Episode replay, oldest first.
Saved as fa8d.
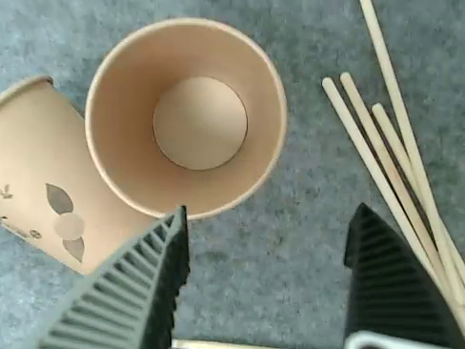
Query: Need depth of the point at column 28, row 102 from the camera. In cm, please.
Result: Roughly 18.1 cm.
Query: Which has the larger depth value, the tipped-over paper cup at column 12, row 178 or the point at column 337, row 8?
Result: The point at column 337, row 8.
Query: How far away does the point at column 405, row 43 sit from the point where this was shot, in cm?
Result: Roughly 24.4 cm.
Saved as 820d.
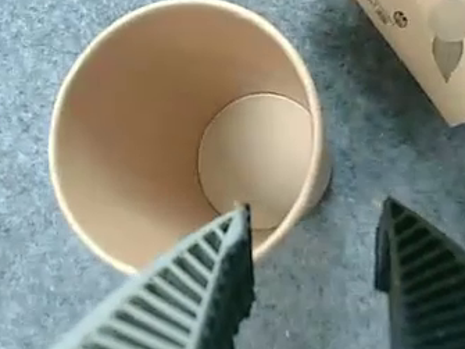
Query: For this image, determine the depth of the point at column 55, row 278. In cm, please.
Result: Roughly 26.3 cm.
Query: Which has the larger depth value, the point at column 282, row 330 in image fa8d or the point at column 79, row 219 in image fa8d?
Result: The point at column 282, row 330 in image fa8d.
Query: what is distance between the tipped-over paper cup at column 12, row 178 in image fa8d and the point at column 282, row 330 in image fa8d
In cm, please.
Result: Roughly 17.2 cm.
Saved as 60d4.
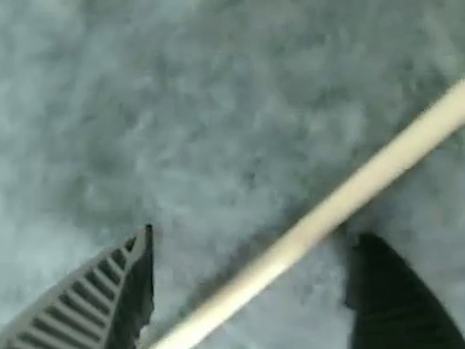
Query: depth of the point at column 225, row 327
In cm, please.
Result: Roughly 15.4 cm.
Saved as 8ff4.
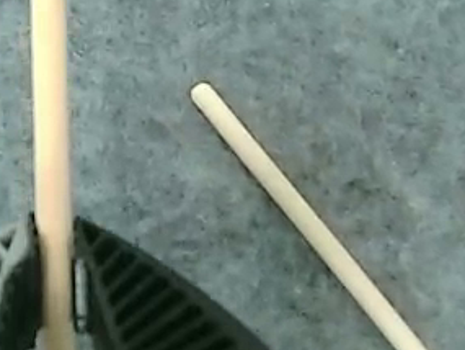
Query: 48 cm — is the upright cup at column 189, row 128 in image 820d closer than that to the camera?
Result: Yes.
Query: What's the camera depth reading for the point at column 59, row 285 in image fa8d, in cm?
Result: Roughly 25.9 cm.
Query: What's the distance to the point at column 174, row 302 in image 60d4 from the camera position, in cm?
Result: Roughly 15.2 cm.
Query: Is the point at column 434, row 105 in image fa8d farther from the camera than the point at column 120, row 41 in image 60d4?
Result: Yes.
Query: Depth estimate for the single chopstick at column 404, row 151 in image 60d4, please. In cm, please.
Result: Roughly 13.1 cm.
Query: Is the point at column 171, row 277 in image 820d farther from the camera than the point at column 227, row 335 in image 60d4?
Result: No.
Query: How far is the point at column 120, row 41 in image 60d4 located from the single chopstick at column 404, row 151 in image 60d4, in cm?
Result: Roughly 7.2 cm.
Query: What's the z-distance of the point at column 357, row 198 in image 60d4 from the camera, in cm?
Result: Roughly 13.6 cm.
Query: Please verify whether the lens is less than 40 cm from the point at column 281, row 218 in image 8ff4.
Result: Yes.
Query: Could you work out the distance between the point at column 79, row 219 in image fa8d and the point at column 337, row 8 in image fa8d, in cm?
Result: Roughly 17.8 cm.
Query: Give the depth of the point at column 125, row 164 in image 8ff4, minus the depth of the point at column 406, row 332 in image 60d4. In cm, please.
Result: 8.2 cm.
